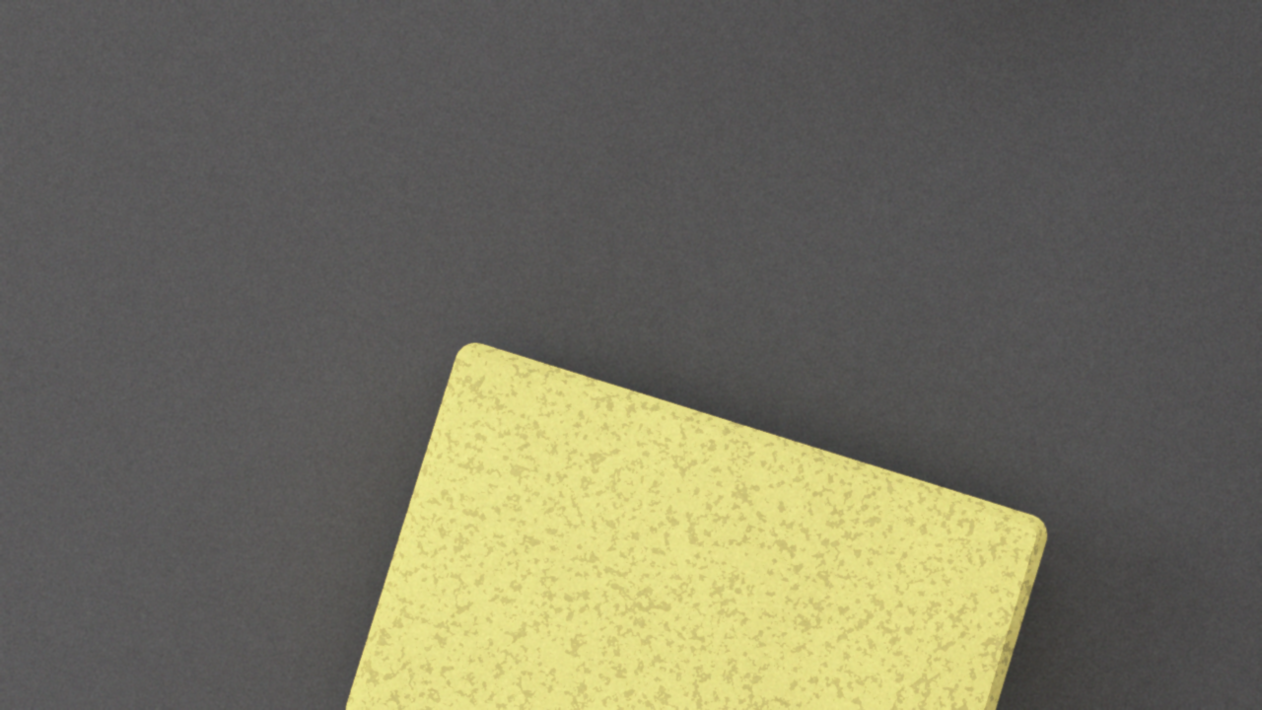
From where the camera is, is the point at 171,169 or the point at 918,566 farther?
the point at 171,169

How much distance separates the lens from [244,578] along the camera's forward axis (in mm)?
436

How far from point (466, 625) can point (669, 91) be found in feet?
0.320

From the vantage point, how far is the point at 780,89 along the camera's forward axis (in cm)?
44.1

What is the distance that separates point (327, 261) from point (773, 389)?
7.8 cm

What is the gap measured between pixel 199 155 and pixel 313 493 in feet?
0.197

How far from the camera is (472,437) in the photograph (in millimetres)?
411

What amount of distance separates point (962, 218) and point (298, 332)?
0.113 metres

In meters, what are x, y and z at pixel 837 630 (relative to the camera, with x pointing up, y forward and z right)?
(-0.043, 0.410, 0.032)

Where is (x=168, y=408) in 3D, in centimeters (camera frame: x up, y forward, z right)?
(-0.9, 43.8, -7.7)

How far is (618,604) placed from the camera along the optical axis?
410 mm

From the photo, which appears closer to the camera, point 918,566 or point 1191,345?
point 918,566

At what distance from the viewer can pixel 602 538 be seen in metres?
0.411

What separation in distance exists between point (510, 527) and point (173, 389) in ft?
0.220

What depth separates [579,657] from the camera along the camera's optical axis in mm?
410

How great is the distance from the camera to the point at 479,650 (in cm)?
41.0

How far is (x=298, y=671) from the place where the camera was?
0.436 metres

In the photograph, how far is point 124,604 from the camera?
43.6 cm

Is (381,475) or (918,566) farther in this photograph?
(381,475)

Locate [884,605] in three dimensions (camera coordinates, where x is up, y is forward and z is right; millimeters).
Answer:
(-39, 410, 40)

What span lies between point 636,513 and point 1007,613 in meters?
0.060
